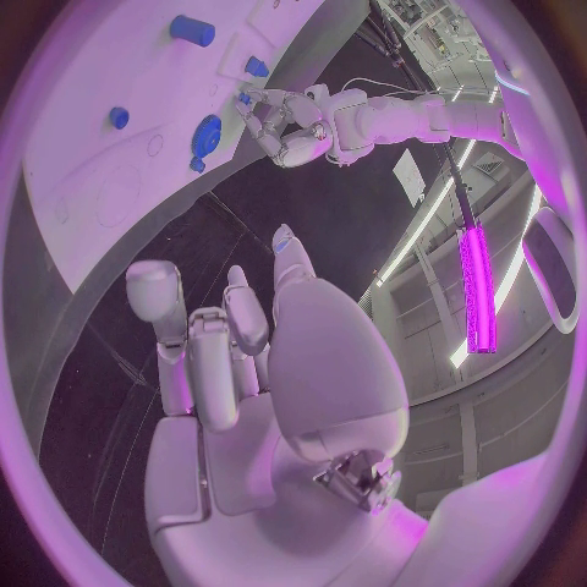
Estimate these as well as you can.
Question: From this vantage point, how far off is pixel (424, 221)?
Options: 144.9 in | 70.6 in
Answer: 70.6 in

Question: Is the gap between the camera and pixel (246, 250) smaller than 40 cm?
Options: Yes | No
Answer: No

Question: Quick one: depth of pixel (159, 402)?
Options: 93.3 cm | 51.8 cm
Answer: 51.8 cm

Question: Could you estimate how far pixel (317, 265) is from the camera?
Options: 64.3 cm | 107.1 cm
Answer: 107.1 cm

